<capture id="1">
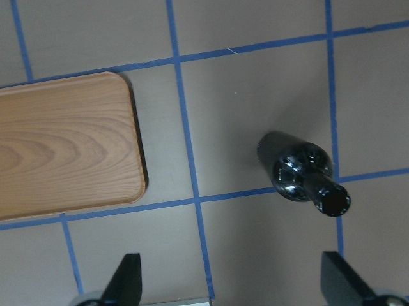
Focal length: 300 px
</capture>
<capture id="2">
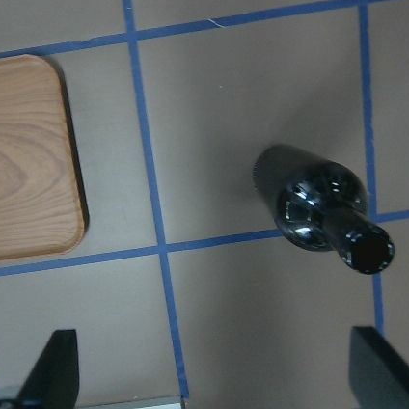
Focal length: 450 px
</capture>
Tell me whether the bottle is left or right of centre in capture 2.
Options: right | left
right
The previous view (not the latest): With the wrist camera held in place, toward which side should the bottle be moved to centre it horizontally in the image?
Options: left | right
left
